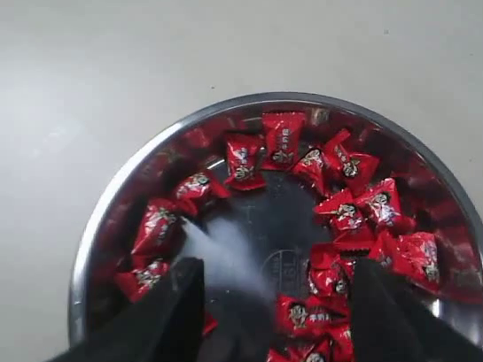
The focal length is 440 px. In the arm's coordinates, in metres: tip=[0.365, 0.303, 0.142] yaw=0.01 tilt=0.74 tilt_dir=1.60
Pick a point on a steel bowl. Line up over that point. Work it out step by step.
Steel bowl: at (105, 219)
Going straight down, the gripper lands at: (278, 317)
Error right in the image ~ -0.099 m
Error up in the image ~ 0.050 m
Image right, in the arm's axes = (cos(yaw), sin(yaw)) = (cos(0.01), sin(0.01)) = (1.000, 0.010)
Image up, in the arm's axes = (-sin(yaw), cos(yaw)) = (-0.010, 1.000)
Move = error right * image right + error up * image up = -0.099 * (1.000, 0.010) + 0.050 * (-0.010, 1.000) = (-0.100, 0.049) m
Target = tip + move = (0.365, 0.303) + (-0.100, 0.049) = (0.265, 0.352) m
Distance to move = sqrt((-0.100)**2 + 0.049**2) = 0.111 m
Lined up before moving (within 0.02 m)? 0.111 >= 0.02, so no
